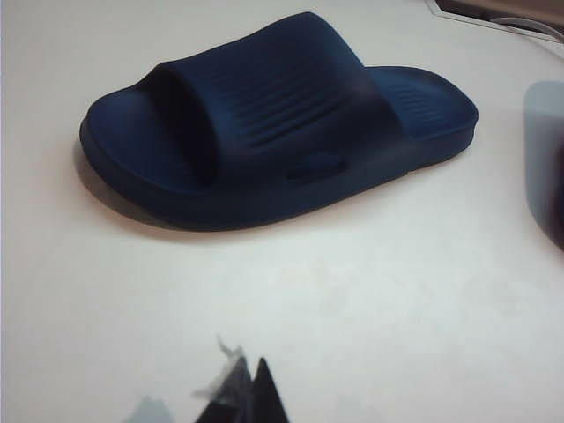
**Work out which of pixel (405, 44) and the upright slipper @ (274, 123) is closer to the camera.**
The upright slipper @ (274, 123)

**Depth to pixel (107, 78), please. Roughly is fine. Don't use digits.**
Twenty-eight centimetres

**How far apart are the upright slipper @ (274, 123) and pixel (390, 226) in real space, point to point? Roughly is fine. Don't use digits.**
Ten centimetres

